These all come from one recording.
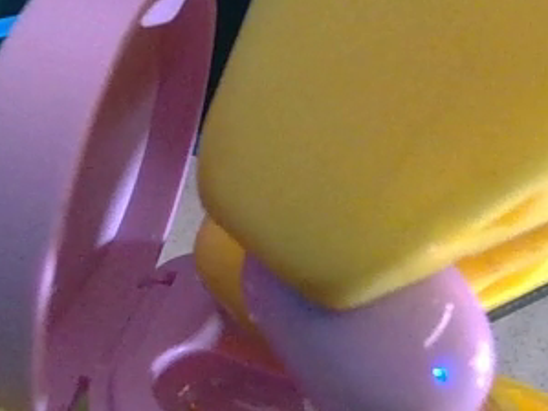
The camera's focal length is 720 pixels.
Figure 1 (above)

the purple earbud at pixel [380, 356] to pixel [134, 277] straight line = 1.8 inches.
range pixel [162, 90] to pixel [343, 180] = 1.9 inches.
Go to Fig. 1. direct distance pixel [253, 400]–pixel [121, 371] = 0.5 inches.
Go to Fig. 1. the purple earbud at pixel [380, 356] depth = 1.9 inches.
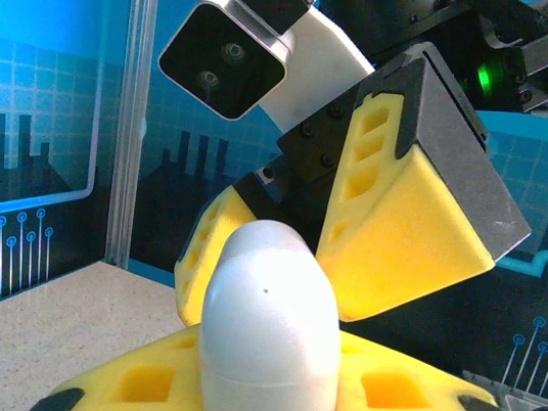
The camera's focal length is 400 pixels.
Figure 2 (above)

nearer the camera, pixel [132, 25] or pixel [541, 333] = Pixel [541, 333].
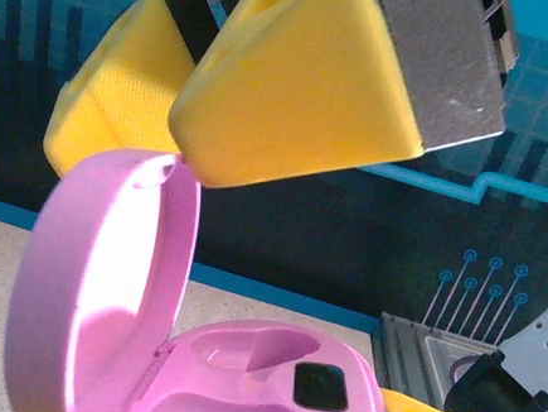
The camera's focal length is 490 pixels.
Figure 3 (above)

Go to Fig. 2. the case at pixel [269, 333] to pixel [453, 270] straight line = 2.3 inches.
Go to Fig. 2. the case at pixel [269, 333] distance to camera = 2.1 inches.
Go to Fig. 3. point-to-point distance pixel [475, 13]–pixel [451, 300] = 26.4 inches.
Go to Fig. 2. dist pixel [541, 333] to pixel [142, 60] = 33.6 inches.
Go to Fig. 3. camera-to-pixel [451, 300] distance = 27.7 inches.
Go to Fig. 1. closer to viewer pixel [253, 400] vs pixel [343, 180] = Pixel [343, 180].
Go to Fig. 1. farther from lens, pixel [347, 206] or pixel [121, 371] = Pixel [121, 371].
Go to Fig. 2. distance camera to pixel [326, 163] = 6.5 inches.
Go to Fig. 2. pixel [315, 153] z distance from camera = 6.5 inches.
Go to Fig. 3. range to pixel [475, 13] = 3.6 inches.
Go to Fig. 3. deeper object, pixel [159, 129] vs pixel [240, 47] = Pixel [159, 129].
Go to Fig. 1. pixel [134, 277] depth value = 3.4 inches.
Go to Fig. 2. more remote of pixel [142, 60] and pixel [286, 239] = Pixel [142, 60].
